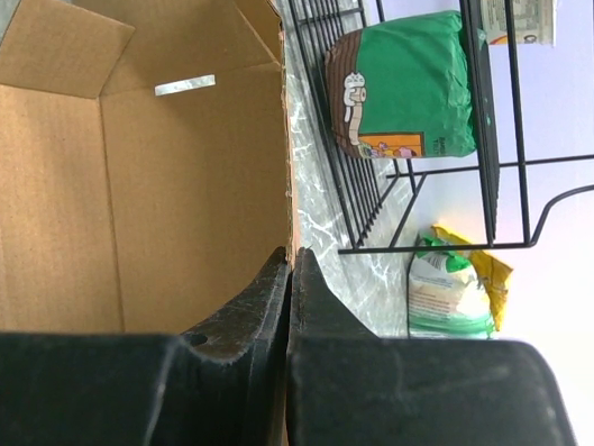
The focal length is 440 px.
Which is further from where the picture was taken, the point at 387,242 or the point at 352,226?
the point at 387,242

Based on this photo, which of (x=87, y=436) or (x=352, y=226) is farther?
(x=352, y=226)

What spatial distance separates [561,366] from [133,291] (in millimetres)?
726

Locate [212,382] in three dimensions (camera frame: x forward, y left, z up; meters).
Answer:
(0.046, 0.009, -0.016)

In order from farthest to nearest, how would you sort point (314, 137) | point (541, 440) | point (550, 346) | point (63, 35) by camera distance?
1. point (550, 346)
2. point (314, 137)
3. point (63, 35)
4. point (541, 440)

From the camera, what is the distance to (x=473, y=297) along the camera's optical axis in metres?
0.58

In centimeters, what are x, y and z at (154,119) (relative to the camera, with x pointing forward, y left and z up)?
(18.9, 6.1, 4.4)

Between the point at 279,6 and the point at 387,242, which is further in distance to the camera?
the point at 387,242

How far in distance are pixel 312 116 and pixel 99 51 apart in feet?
0.78

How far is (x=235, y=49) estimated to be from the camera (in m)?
0.17

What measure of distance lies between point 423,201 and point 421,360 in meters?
0.71

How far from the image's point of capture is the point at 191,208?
18.7 cm

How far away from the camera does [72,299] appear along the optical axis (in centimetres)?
17.9

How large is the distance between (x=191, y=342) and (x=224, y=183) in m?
0.12

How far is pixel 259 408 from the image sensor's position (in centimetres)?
6.3

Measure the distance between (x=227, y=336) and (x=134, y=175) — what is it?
0.449ft

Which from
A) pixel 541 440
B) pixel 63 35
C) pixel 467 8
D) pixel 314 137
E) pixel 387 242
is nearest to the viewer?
pixel 541 440

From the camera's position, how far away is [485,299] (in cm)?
59.3

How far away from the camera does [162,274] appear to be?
0.628ft

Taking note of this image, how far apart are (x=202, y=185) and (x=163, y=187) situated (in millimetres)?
19

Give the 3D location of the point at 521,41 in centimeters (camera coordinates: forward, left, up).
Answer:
(38.4, -20.3, 16.4)

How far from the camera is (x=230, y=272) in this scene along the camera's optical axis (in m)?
0.18

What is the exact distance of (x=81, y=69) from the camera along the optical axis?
7.03 inches
